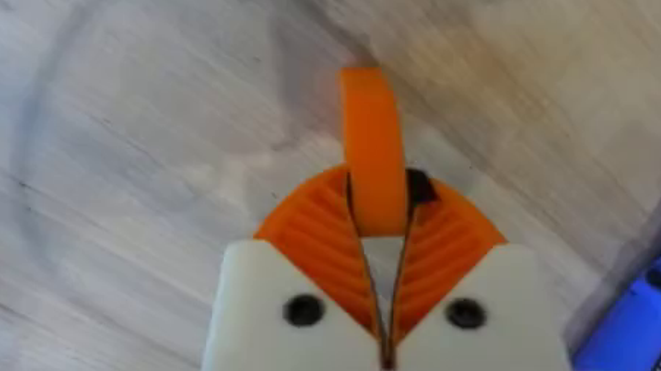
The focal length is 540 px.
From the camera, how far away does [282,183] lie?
10.42 inches

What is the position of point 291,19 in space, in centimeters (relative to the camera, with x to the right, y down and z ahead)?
(-1.7, -7.4, 23.9)

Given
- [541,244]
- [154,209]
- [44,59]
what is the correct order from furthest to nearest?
[541,244], [154,209], [44,59]

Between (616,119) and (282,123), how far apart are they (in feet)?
0.586

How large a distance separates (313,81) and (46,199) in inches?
5.18

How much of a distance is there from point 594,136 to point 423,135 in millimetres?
97

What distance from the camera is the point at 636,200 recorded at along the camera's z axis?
0.976ft

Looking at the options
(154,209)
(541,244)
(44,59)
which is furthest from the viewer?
(541,244)

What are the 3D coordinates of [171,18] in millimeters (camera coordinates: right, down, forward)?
(-67, -71, 233)

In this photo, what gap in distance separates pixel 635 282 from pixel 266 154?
8.81 inches

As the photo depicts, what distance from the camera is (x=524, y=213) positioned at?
0.290 metres

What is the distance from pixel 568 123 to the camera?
10.83 inches

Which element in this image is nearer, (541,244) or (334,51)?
(334,51)

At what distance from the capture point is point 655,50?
268 millimetres

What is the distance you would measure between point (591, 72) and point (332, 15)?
0.138 m

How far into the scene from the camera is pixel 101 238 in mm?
262

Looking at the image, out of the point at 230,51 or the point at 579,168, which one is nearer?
the point at 230,51

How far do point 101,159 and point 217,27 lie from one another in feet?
0.260

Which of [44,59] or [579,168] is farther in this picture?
[579,168]

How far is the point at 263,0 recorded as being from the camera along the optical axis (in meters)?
0.235

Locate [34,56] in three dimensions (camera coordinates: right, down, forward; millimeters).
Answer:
(-121, -53, 231)

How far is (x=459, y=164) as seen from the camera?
27.5 centimetres

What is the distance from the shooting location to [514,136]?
0.896 ft
